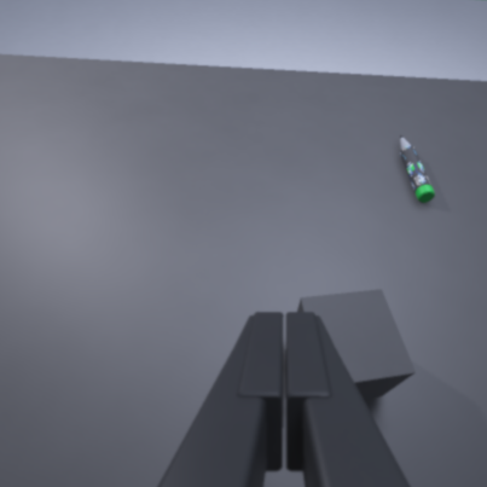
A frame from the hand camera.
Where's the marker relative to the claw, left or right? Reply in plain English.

Should be right.

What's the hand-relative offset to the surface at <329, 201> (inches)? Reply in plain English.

1.5 in to the right, 1.1 in up and 7.3 in forward from the fingertips.

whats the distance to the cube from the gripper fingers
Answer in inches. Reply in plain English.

Close to 2.5 in.

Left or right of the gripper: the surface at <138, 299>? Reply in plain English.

Left.

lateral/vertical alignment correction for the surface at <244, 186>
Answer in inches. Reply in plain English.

About 1.4 in to the left and 1.6 in up.

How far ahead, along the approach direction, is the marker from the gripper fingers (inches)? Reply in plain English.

Looks like 8.3 in.

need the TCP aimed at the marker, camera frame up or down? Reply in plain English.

It has to go up to point at the marker.

